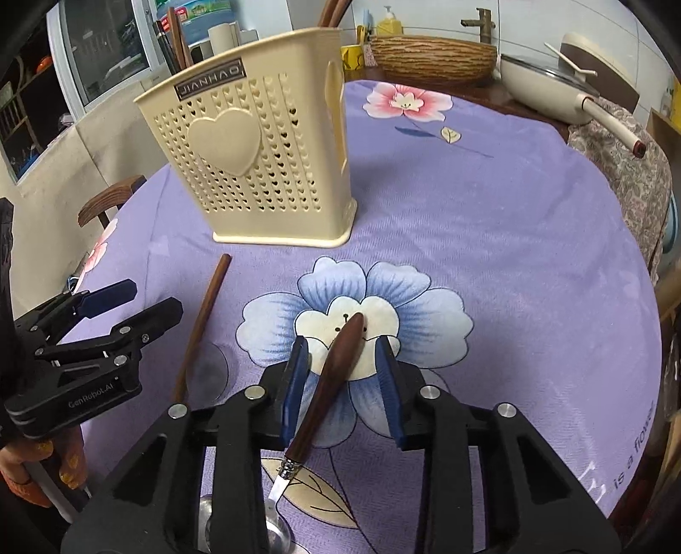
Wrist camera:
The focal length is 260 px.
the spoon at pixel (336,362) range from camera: 13.9cm.
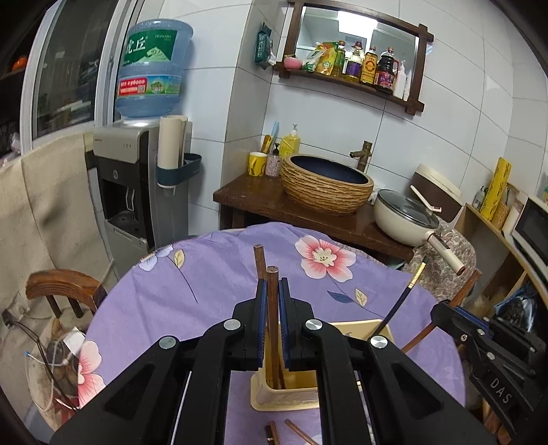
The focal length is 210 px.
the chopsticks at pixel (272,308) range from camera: 12.1cm.
